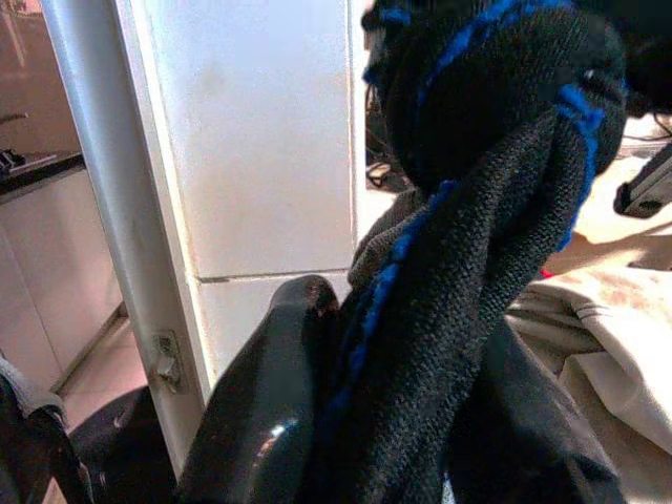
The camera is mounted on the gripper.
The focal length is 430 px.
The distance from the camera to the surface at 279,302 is 7.6 cm.
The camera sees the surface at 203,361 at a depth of 32.7 cm.
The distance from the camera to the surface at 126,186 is 27.5 cm.
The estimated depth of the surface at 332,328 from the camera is 7.2 cm.
